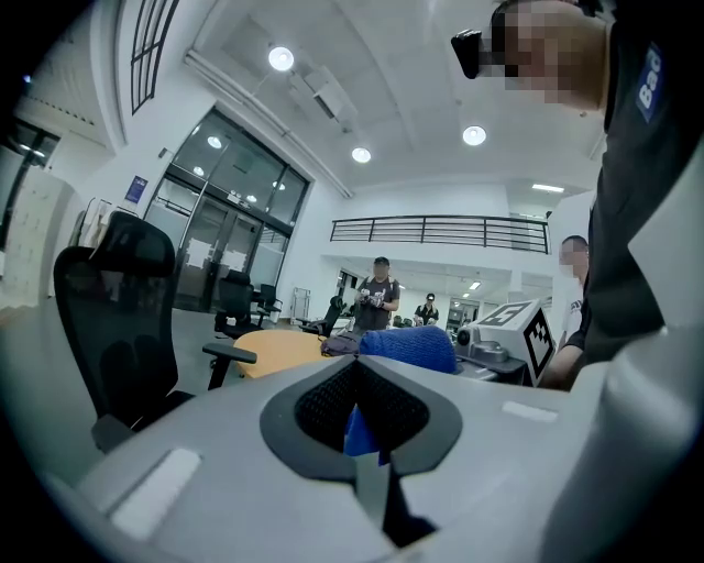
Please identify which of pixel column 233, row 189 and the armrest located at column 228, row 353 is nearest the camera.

The armrest located at column 228, row 353.

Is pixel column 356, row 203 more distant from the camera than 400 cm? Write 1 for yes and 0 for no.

1

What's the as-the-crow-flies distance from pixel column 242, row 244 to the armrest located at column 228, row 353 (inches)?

150.6 in.

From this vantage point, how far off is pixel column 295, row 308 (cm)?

473.4 cm.

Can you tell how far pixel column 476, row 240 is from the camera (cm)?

329.8 cm.

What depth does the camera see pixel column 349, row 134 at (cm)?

369.3 cm.

